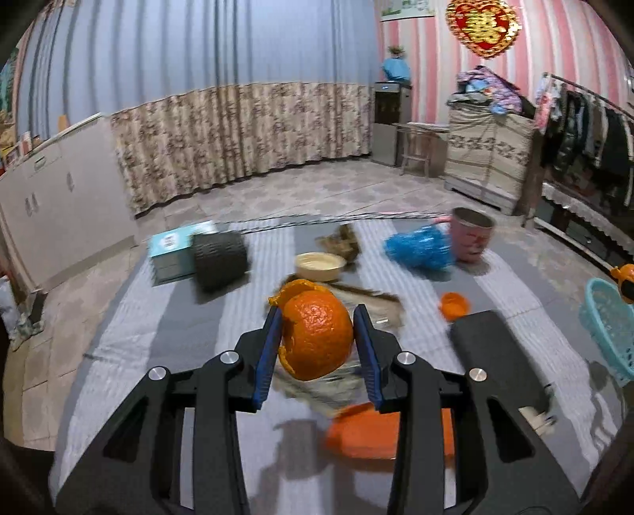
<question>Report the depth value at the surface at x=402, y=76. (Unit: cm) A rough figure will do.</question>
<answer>213 centimeters</answer>
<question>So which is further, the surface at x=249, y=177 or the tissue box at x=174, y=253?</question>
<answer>the surface at x=249, y=177</answer>
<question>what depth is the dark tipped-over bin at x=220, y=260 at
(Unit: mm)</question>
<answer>285 millimeters</answer>
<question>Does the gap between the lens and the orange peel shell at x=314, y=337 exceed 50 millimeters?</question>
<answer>yes</answer>
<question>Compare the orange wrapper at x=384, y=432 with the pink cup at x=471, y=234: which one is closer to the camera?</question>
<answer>the orange wrapper</answer>
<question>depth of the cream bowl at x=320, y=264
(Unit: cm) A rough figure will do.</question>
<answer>31 centimeters</answer>
